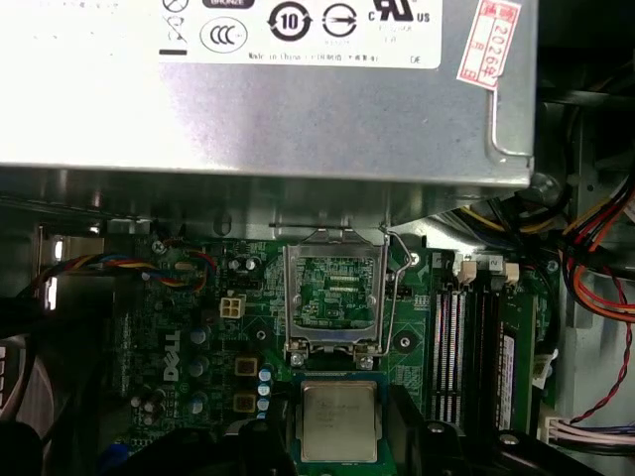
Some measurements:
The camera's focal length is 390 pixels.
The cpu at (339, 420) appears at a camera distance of 15.2 centimetres.
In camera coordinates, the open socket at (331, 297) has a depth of 20.6 centimetres.
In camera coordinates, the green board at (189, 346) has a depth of 20.6 centimetres.
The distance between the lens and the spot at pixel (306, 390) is 15.3 centimetres.
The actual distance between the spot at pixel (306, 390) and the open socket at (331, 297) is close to 6.2 centimetres.
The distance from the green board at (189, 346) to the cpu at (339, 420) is 9.4 centimetres.
